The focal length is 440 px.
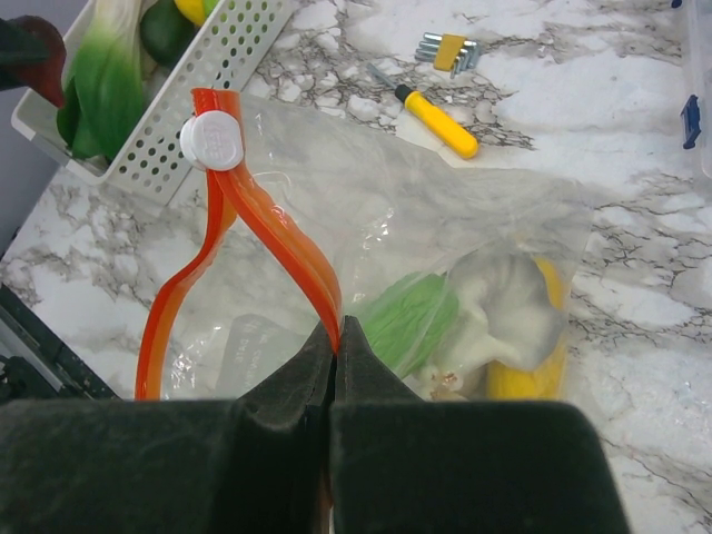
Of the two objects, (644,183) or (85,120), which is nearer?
(644,183)

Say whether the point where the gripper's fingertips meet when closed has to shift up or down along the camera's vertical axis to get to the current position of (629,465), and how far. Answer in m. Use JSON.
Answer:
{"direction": "down", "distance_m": 0.104}

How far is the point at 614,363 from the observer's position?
290 mm

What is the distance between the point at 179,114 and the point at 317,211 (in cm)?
17.8

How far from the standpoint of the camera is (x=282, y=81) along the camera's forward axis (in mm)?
471

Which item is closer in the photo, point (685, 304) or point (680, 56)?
point (685, 304)

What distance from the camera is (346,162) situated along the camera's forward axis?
0.412 m

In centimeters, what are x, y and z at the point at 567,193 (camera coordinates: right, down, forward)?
(16.0, -5.8, 33.1)

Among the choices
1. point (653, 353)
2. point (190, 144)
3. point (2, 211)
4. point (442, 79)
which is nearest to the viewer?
point (190, 144)

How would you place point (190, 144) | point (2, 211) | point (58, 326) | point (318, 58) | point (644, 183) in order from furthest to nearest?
point (2, 211)
point (58, 326)
point (318, 58)
point (644, 183)
point (190, 144)

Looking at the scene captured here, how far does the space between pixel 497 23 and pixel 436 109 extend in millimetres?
107

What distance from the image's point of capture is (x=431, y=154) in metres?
0.382

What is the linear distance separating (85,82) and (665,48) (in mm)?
535

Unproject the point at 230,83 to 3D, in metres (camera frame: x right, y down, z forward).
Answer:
(-0.138, -0.200, 0.468)

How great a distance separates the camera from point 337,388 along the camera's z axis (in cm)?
8.8

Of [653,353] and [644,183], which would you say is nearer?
[653,353]

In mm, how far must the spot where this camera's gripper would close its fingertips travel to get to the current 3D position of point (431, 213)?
238

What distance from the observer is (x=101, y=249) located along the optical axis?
1.650ft

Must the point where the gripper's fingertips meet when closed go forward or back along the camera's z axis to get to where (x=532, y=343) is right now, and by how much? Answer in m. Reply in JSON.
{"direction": "forward", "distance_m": 0.109}

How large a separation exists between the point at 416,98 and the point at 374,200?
0.097m

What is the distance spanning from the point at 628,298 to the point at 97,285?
20.38 inches

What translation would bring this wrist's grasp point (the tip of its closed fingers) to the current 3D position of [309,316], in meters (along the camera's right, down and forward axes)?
(-0.037, 0.021, 0.232)

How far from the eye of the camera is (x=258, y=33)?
18.25 inches

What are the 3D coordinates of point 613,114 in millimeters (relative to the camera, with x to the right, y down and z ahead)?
(198, -121, 335)

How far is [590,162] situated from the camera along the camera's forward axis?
13.05 inches

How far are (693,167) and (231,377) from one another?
0.400m

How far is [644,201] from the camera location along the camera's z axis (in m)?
0.310
